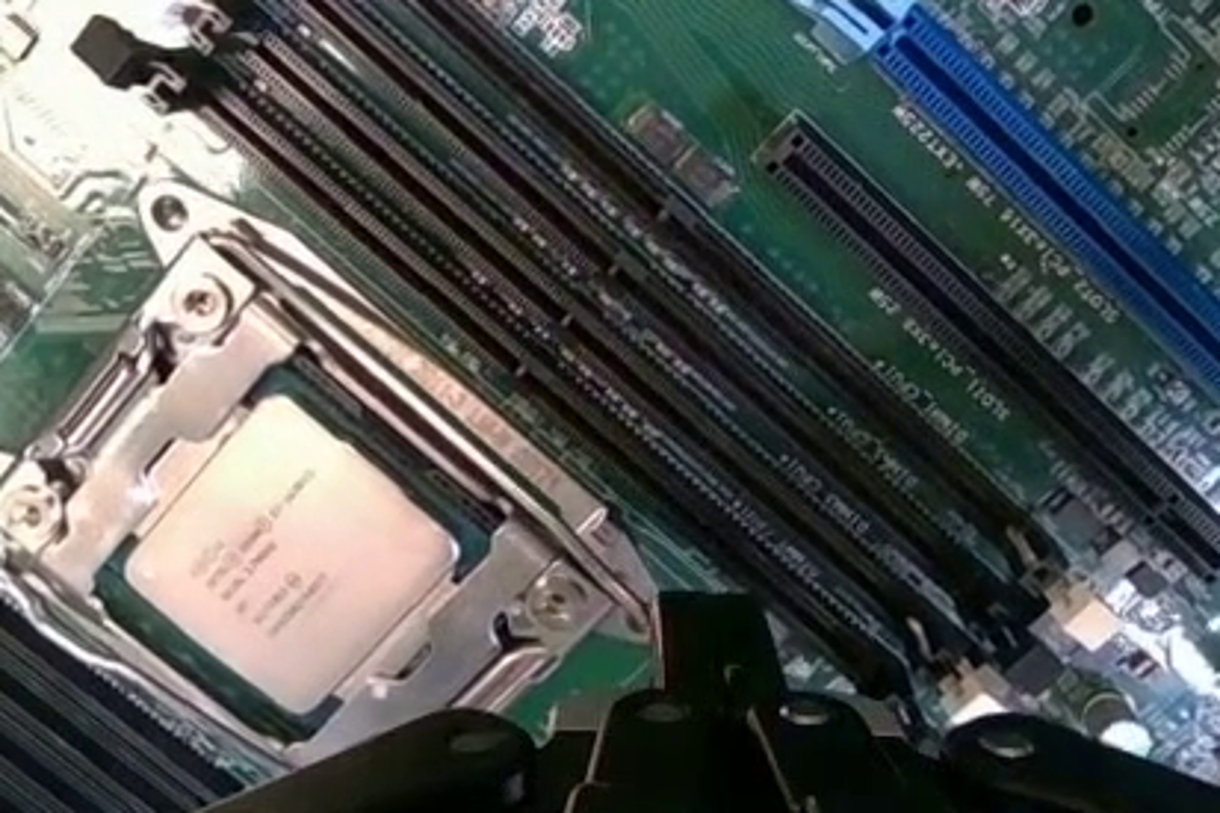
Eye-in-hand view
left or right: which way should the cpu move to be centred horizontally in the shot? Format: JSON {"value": "right"}
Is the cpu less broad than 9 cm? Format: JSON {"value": true}
